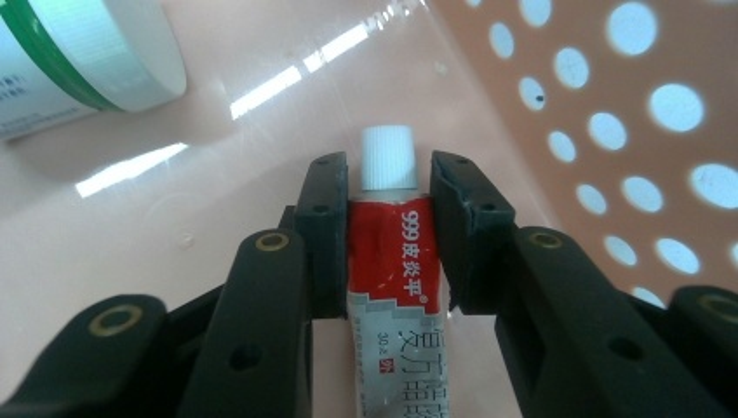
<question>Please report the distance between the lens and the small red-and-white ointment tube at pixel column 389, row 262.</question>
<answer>3.4 inches</answer>
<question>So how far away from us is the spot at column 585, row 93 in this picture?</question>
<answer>3.1 inches</answer>
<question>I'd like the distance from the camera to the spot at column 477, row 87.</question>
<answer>4.4 inches</answer>
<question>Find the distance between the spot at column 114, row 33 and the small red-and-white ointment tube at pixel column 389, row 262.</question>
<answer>2.8 inches</answer>
